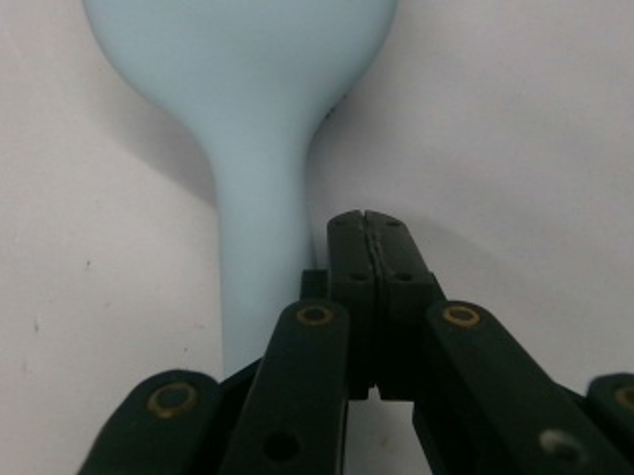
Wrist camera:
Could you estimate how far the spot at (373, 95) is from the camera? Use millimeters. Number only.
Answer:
125
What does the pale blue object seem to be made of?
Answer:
It seems to be made of smooth plastic or silicone.
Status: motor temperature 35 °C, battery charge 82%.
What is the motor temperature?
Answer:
35 °C
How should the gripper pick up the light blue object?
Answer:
Grip it across its narrow part.
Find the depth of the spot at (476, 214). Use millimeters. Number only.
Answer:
123
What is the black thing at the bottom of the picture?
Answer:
It is a gripper with jointed arms and two fingers.
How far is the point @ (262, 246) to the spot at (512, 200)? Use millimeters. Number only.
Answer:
76
